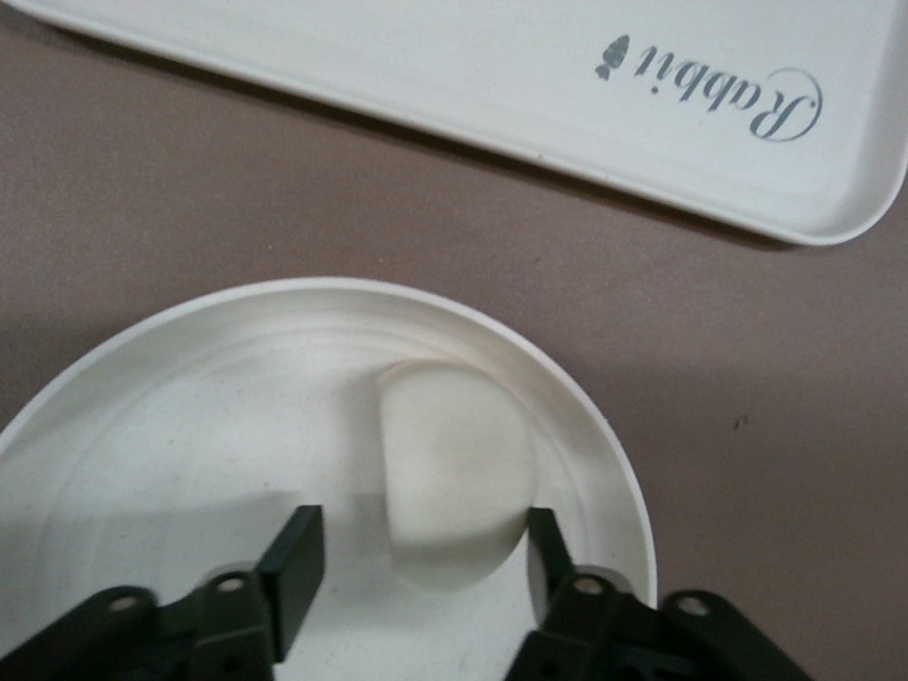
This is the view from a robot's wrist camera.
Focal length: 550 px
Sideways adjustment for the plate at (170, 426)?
0.074 m to the left.
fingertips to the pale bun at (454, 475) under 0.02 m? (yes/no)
No.
